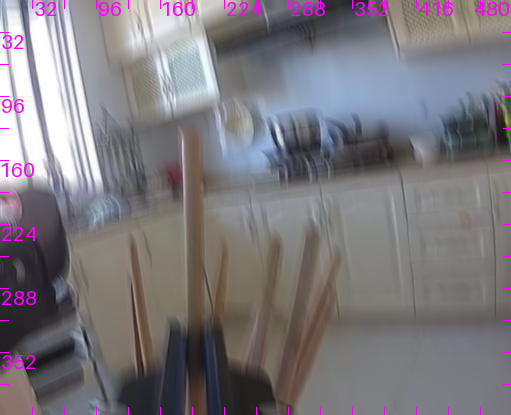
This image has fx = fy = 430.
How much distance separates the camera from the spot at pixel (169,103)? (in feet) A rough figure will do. Approx. 9 ft.
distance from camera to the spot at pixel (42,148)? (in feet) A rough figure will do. Approx. 8 ft.
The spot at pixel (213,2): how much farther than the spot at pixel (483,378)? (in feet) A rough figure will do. Approx. 3 ft.
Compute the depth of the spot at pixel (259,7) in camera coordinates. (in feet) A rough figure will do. Approx. 7 ft.
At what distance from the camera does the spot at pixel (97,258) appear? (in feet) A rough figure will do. Approx. 6 ft.
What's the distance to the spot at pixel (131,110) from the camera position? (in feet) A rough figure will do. Approx. 10 ft.
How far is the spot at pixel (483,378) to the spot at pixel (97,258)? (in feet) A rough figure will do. Approx. 6 ft.
